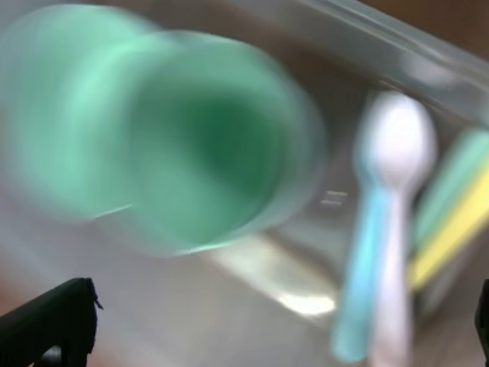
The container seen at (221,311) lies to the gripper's left.
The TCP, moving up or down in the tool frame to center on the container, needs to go 0.148 m down.
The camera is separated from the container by 0.280 m.
